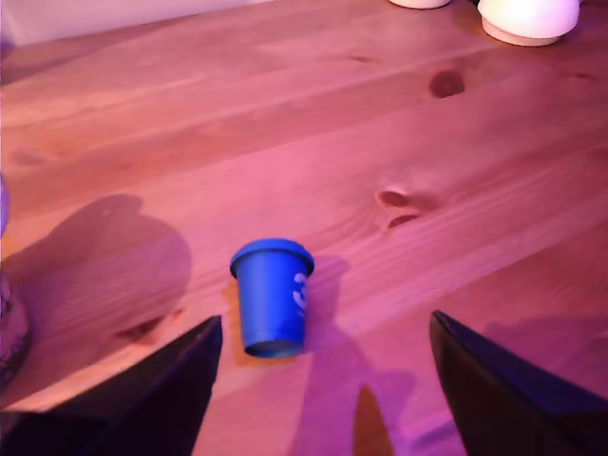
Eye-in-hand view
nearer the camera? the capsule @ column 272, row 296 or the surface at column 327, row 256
The capsule @ column 272, row 296.
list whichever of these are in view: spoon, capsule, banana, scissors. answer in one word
capsule
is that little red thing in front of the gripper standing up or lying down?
standing up, but it's blue
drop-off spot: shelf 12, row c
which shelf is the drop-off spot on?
shelf 12
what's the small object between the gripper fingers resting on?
it's standing on a wooden surface.
